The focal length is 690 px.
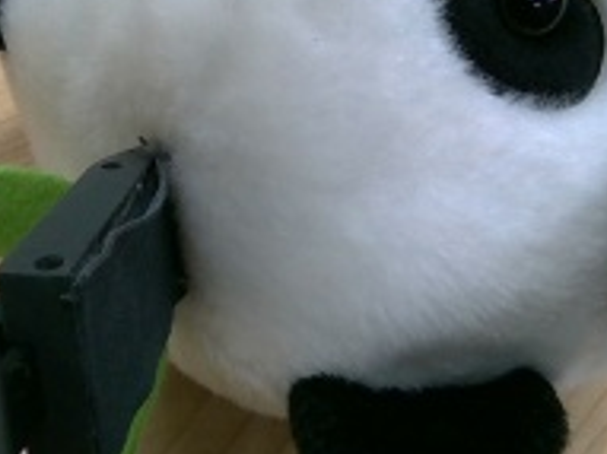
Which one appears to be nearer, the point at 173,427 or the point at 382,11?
the point at 382,11

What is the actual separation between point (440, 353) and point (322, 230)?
2.1 cm

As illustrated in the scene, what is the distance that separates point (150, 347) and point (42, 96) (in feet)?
0.153

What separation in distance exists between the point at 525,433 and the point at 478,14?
2.16 inches

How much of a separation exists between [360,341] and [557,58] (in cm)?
4.1

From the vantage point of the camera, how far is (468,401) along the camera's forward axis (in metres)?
0.088

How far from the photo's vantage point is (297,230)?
8.3 centimetres

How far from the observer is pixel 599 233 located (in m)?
0.082

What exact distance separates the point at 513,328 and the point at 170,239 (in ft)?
0.147

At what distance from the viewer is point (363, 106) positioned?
83 mm

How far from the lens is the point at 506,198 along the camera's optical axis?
8.6cm

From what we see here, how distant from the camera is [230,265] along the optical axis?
0.299 feet

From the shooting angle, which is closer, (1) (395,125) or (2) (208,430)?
(1) (395,125)

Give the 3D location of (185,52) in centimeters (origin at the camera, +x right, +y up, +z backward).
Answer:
(-1.5, 2.3, -8.8)

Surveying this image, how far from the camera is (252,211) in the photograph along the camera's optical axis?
0.281 feet

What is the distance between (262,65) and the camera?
8.6cm

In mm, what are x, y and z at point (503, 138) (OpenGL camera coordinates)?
(25, 11, -85)

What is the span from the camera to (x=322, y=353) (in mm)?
88

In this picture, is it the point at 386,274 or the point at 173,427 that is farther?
the point at 173,427

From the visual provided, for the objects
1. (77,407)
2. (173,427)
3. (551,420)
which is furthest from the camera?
(173,427)

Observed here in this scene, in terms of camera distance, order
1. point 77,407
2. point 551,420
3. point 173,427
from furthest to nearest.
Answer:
point 173,427, point 551,420, point 77,407

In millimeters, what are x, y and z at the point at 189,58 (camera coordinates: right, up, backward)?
(-14, 21, -86)
